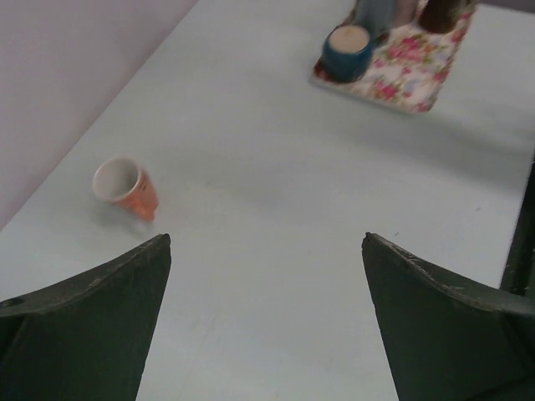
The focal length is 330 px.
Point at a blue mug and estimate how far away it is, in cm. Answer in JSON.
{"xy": [348, 48], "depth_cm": 52.6}
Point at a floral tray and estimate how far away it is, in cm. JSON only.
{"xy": [405, 75], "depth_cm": 56.6}
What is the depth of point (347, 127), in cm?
53.9
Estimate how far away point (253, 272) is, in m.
0.457
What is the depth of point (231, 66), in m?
0.626
